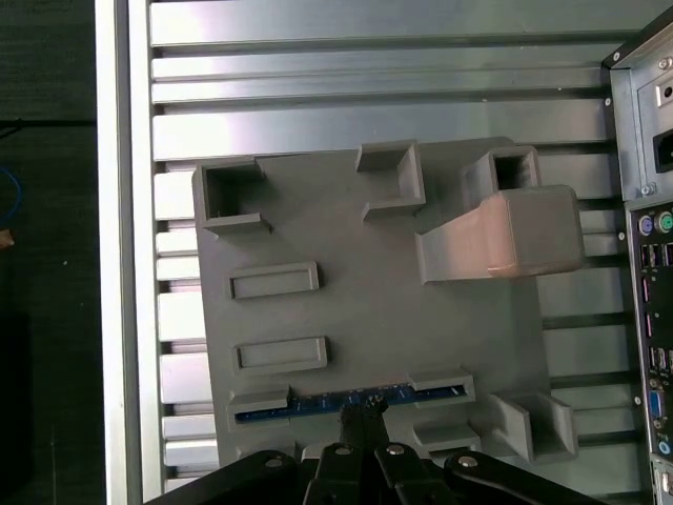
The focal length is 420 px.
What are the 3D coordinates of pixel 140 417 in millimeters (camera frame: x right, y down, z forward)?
(-125, 102, 265)

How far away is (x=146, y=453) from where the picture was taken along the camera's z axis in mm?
264

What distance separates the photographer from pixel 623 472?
27.5cm

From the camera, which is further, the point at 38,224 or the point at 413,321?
the point at 38,224

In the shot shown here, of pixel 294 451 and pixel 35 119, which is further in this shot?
pixel 35 119

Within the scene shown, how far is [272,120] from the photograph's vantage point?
0.279m

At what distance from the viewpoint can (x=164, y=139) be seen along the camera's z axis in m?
0.276

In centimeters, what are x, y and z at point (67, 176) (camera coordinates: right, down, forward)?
(-67.9, -20.8, 104.8)

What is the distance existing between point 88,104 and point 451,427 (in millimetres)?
1184

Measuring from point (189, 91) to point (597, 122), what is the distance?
0.282 metres

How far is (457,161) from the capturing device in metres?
0.276

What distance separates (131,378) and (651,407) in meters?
0.331

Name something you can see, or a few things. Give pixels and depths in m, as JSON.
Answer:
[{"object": "tall ramp-shaped block", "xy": [505, 236], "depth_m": 0.135}, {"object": "thin blue strip", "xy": [314, 403], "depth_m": 0.249}, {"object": "plate", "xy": [422, 337], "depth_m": 0.268}]

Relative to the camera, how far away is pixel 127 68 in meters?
0.280

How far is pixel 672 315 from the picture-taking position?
0.241 metres

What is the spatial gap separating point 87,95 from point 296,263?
3.618ft

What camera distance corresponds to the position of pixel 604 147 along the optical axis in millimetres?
289
